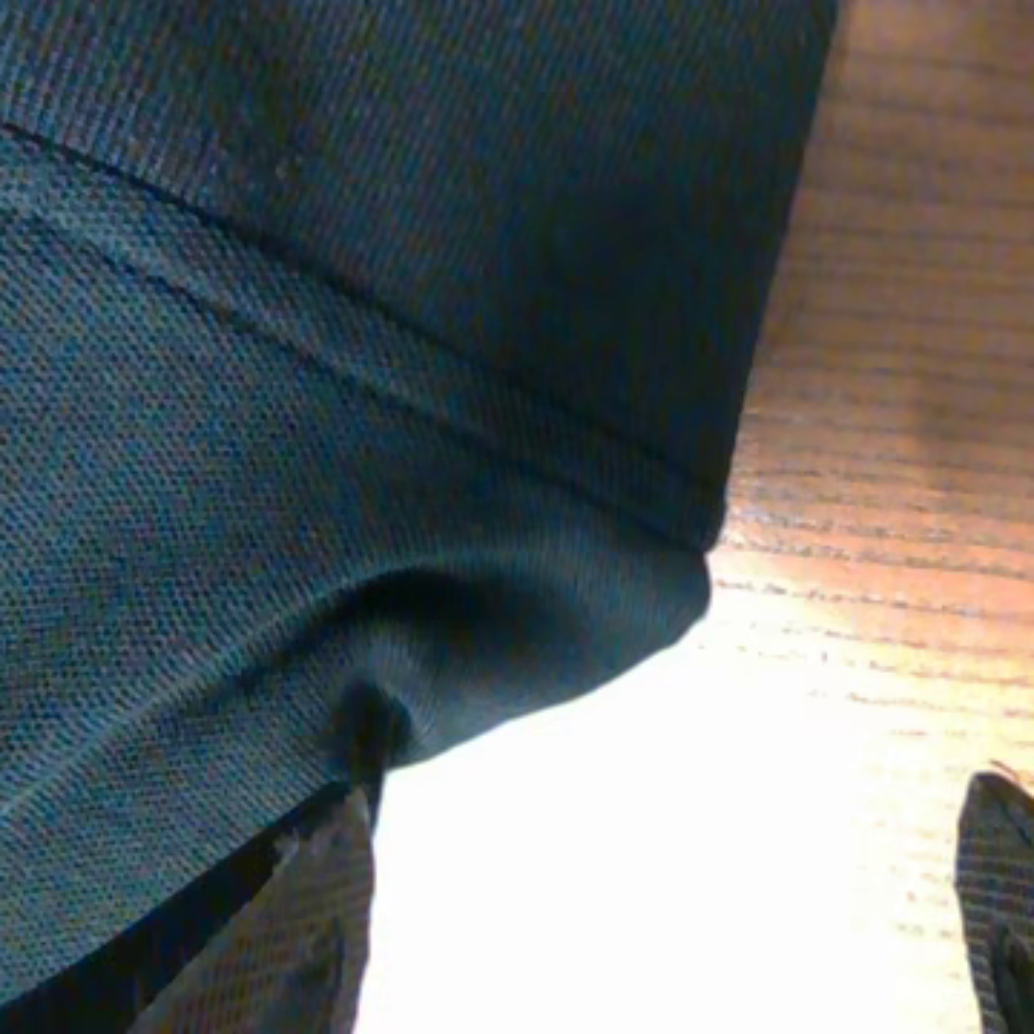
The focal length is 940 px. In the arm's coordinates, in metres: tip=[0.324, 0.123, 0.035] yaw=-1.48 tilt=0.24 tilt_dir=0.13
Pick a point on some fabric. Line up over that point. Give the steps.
Fabric: pixel (254, 291)
Going straight down, the gripper lands at: (662, 686)
Gap right in the image ≈ -0.039 m
Gap up in the image ≈ 0.056 m
Image right, in the arm's axes = (cos(yaw), sin(yaw)) = (cos(-1.48), sin(-1.48)) = (0.091, -0.996)
Image up, in the arm's axes = (-sin(yaw), cos(yaw)) = (0.996, 0.091)
Move = gap right · image right + gap up · image up = -0.039 · (0.091, -0.996) + 0.056 · (0.996, 0.091) = (0.052, 0.044) m
Goal = tip + move = (0.324, 0.123) + (0.052, 0.044) = (0.376, 0.167) m
Distance to move = √(0.052² + 0.044²) = 0.068 m
Lined up before the move (within 0.02 m)? 0.068 ≥ 0.02, so no
